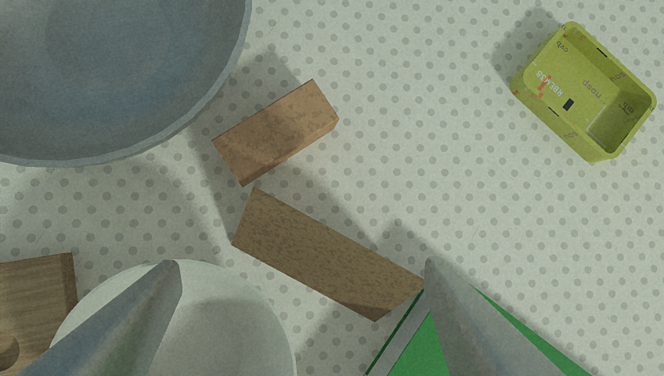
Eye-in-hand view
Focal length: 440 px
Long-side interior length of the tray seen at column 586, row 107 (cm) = 7
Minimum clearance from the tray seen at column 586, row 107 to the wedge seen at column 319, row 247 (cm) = 13
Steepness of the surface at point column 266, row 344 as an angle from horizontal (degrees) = 61
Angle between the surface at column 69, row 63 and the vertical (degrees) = 90
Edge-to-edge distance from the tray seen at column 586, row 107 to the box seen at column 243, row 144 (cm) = 11
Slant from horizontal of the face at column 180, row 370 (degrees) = 0
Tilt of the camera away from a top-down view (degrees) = 9
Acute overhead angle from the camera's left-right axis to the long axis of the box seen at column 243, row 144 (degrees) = 34
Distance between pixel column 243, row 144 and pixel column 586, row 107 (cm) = 20
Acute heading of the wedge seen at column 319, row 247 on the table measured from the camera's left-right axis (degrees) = 28
